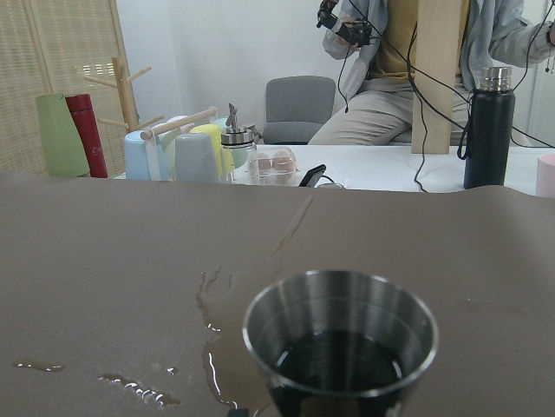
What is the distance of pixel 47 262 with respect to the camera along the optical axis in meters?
0.39

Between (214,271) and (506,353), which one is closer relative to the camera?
(506,353)

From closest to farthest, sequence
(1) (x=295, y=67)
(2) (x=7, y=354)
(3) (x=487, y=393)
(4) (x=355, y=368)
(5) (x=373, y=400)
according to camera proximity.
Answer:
(5) (x=373, y=400) < (4) (x=355, y=368) < (3) (x=487, y=393) < (2) (x=7, y=354) < (1) (x=295, y=67)

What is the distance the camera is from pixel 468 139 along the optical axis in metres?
0.76

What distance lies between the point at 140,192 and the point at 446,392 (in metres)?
0.48

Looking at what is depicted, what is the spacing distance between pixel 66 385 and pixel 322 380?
0.649ft

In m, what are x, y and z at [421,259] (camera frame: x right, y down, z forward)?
(0.125, 0.042, 0.353)

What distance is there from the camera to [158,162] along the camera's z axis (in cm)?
66.5

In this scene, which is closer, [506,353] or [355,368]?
[355,368]

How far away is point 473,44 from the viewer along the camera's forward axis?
4.122ft

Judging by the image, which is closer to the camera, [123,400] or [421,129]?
[123,400]

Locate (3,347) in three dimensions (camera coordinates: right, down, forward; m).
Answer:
(-0.191, 0.095, 0.279)

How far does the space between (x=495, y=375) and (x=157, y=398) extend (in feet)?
0.63

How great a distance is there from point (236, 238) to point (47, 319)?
0.596 ft

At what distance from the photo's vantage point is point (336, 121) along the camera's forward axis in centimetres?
133.6

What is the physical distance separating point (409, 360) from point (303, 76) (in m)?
2.31

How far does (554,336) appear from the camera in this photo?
252 millimetres

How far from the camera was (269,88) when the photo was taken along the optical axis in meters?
2.32

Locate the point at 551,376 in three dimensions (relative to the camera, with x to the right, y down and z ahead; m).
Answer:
(0.153, 0.093, 0.224)

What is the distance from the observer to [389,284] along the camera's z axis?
4.48 inches

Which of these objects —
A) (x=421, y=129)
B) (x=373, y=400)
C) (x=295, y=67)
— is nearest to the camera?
(x=373, y=400)

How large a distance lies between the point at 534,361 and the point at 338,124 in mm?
1146

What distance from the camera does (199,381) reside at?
239mm
